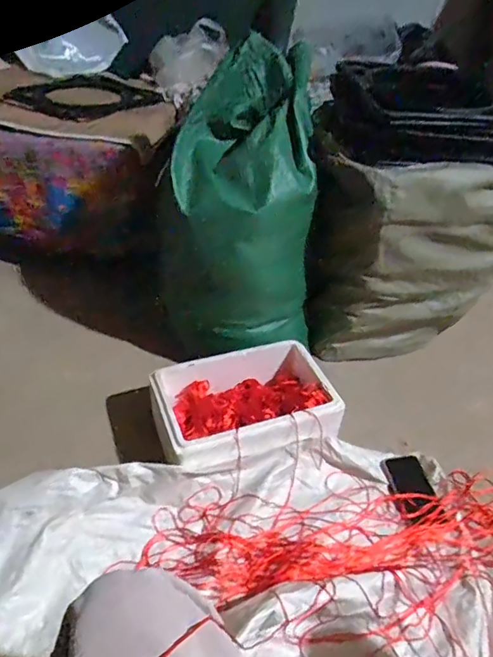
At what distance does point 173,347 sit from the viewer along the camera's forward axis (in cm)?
136.6

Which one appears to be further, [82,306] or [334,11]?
[334,11]

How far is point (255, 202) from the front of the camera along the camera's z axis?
0.982m

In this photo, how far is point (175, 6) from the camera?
164.6cm

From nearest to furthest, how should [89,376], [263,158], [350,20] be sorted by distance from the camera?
[263,158] < [89,376] < [350,20]

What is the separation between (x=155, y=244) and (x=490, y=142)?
802mm

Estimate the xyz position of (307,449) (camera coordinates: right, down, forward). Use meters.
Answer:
(0.120, 0.241, 0.986)

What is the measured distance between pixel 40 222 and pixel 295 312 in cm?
75.3

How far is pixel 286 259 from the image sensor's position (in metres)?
1.087

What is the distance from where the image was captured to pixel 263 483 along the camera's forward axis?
94.5cm

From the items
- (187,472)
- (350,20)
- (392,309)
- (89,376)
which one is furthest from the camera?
(350,20)

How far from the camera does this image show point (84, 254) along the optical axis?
1387 millimetres

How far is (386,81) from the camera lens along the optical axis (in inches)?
47.19

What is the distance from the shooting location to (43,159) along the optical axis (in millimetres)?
1281

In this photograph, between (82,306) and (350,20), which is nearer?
(82,306)

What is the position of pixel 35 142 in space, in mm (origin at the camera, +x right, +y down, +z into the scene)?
(-536, -475, 1265)

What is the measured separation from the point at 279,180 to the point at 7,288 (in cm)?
91.1

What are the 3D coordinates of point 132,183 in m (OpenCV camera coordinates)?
(-0.287, -0.365, 1.249)

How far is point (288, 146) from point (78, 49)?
1.244 metres

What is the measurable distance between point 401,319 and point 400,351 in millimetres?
100

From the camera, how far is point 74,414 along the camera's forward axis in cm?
142.5

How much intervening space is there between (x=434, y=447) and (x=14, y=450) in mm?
1140

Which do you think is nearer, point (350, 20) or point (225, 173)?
point (225, 173)
